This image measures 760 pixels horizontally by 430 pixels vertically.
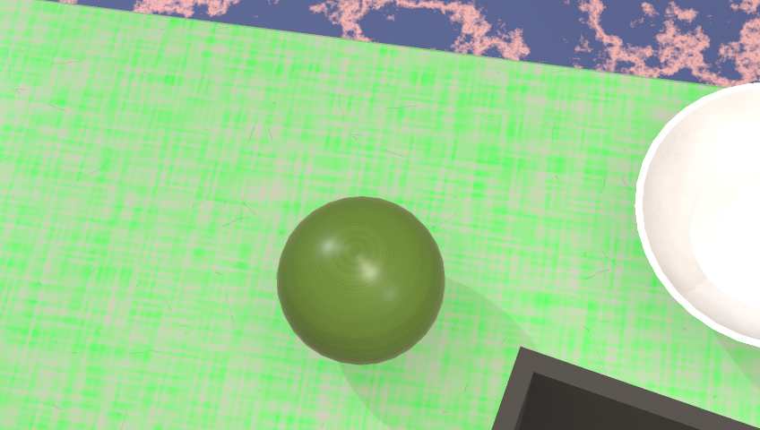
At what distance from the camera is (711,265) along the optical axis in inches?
22.30

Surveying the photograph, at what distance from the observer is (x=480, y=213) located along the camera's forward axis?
0.586 metres

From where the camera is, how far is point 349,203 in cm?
52.4

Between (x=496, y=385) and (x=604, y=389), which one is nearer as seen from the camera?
(x=604, y=389)

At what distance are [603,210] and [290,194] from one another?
148mm

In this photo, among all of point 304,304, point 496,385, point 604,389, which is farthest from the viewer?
point 496,385

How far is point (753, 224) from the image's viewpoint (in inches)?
22.55

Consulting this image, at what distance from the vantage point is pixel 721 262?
56.7 cm

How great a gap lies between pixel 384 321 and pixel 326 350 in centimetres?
3.1

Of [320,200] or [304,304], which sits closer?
[304,304]

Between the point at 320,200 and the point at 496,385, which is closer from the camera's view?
the point at 496,385

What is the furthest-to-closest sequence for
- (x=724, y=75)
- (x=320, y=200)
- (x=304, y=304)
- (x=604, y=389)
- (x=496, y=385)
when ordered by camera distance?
(x=724, y=75), (x=320, y=200), (x=496, y=385), (x=304, y=304), (x=604, y=389)

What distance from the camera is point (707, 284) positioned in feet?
1.840

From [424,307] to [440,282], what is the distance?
0.015 meters

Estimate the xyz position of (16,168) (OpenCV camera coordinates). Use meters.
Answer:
(-0.177, -0.023, 0.607)

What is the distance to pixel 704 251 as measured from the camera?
1.867 feet

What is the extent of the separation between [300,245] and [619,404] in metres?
0.178

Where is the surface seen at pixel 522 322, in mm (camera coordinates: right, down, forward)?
(65, 49, 565)

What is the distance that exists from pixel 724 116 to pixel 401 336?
0.186 meters

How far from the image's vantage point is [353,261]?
503 millimetres

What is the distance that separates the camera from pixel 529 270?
1.884 feet

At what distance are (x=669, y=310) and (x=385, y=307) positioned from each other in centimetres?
14.2

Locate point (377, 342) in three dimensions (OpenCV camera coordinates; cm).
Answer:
(-0.1, 5.3, 51.2)
